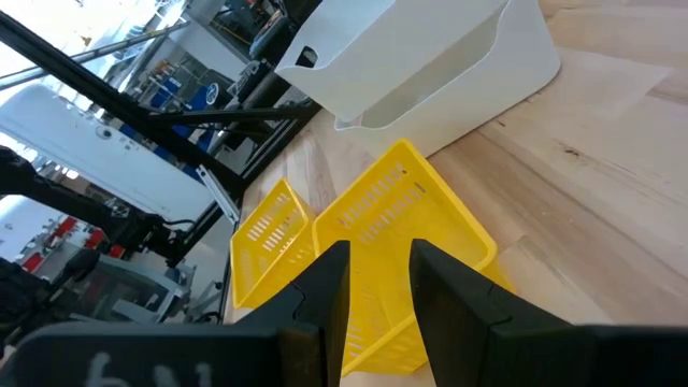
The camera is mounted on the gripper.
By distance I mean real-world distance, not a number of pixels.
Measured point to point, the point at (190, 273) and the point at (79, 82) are 112.8 cm apart.
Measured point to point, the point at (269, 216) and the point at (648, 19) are 39.7 cm apart.
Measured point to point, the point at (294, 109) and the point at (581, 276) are 62.2 cm apart.
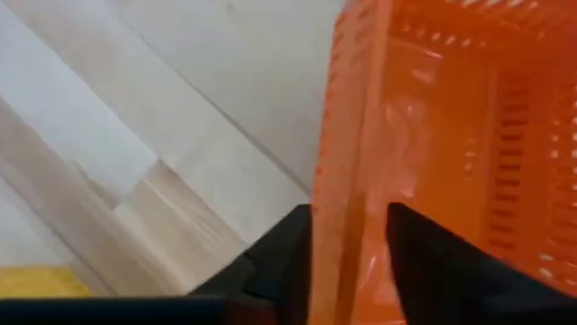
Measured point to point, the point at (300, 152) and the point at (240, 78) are 5.6 cm apart.
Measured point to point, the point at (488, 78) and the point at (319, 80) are 8.8 cm apart.
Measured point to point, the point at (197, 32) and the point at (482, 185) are 18.1 cm apart.
